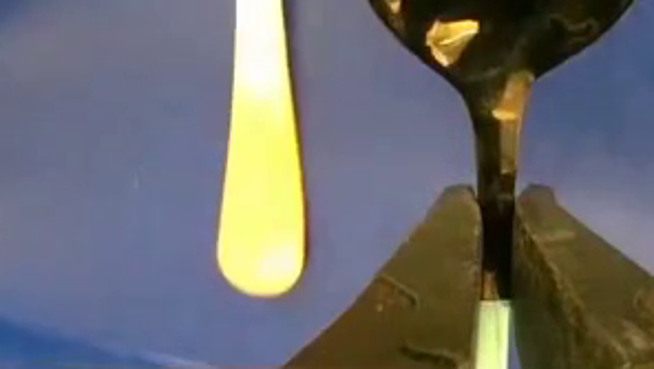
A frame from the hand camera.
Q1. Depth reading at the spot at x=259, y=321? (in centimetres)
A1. 18.6

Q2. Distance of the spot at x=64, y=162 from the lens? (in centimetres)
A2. 19.9

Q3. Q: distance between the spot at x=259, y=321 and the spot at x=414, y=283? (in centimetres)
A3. 11.7

